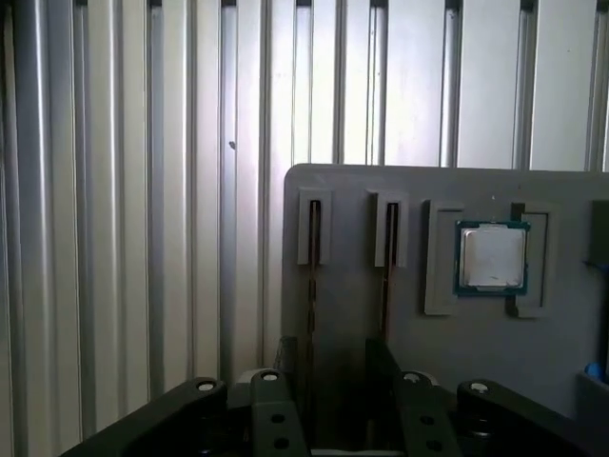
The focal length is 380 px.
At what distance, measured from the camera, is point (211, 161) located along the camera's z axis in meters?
0.203

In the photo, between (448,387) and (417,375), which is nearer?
(417,375)

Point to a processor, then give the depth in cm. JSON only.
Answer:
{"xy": [492, 257], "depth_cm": 18.6}

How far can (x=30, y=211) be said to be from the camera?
8.11 inches

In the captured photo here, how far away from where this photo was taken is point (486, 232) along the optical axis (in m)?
0.185

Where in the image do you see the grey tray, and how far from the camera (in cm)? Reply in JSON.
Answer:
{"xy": [362, 189], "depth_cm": 19.4}

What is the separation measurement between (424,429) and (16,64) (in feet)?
0.843

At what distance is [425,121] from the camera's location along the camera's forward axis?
0.199m

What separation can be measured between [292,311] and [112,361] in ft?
0.350

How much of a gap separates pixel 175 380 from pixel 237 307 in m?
0.055

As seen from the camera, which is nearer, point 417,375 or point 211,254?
point 417,375

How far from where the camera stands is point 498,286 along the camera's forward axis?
0.188 metres

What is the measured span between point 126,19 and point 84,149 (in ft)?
0.241

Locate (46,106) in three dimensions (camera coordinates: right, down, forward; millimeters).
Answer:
(-142, -69, 203)

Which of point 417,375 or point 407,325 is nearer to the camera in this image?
point 417,375

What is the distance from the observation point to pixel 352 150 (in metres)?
0.201

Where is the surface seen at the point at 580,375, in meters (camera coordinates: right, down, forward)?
(0.148, 0.076, 0.199)

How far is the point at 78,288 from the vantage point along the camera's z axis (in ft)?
0.683

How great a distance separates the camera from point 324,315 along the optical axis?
7.87 inches

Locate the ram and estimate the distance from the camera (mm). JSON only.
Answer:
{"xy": [313, 287], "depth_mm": 196}

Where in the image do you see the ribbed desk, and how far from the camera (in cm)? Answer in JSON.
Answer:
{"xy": [142, 189], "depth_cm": 20.5}
